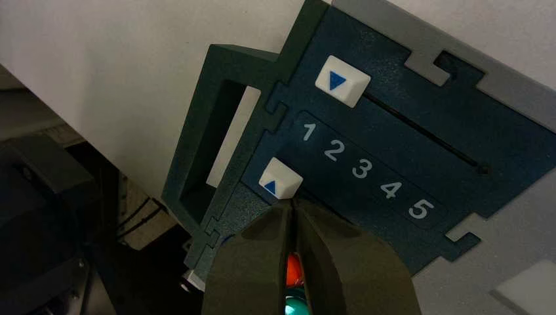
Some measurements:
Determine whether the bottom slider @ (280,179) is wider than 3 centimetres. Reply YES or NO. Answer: NO
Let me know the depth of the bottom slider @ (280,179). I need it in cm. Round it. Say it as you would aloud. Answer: fourteen centimetres
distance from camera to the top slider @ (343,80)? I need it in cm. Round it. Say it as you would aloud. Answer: ten centimetres
